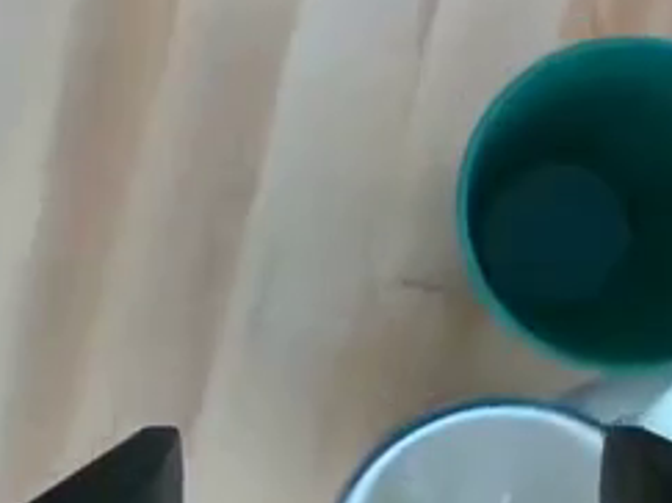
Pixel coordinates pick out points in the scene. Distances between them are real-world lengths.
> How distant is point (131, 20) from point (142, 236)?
77 mm.
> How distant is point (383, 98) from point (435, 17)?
33 mm.
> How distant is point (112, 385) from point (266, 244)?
75 mm.
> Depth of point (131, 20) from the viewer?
326 mm.
